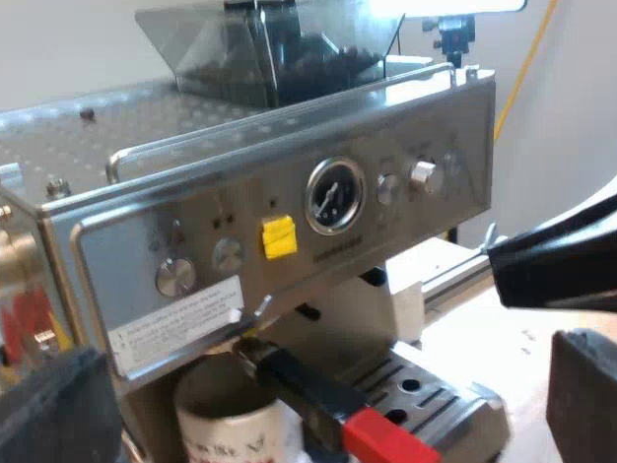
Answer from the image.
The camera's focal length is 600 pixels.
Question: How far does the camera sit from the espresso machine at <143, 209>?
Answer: 10.3 inches.

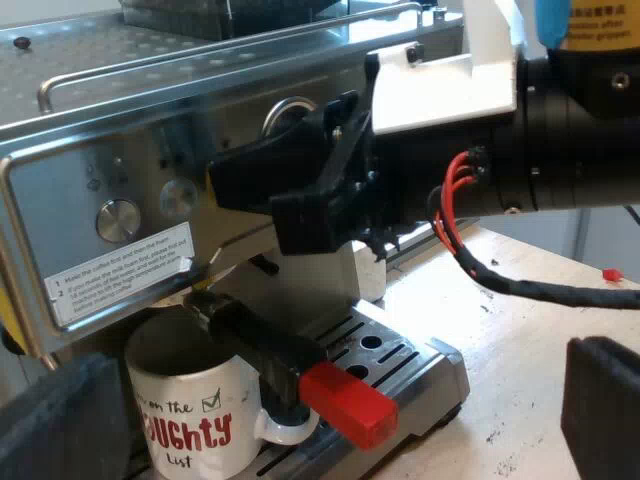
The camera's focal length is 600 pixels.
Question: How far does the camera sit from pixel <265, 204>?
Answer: 11.0 inches.

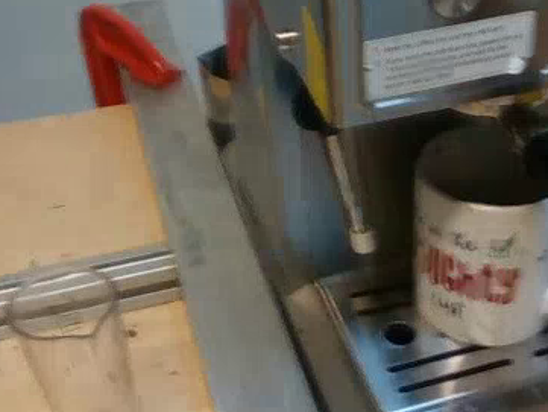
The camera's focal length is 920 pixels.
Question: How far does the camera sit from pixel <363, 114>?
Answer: 14.1 inches.

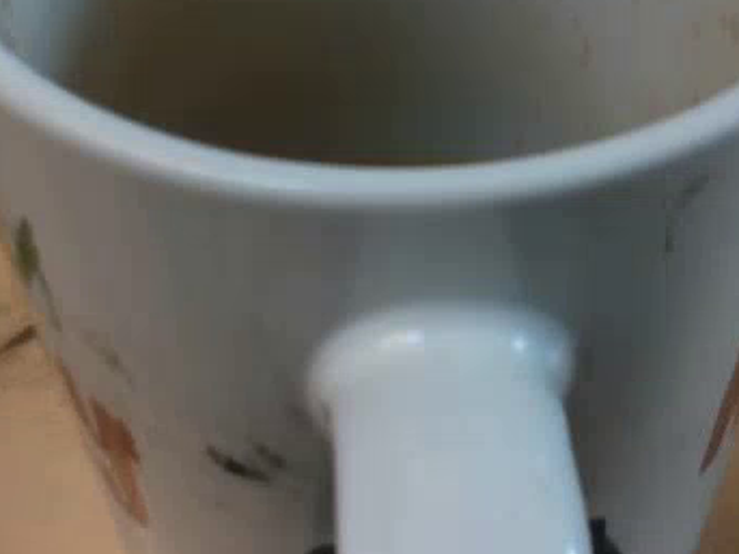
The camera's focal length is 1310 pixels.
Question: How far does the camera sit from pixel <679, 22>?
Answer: 5.8 inches.

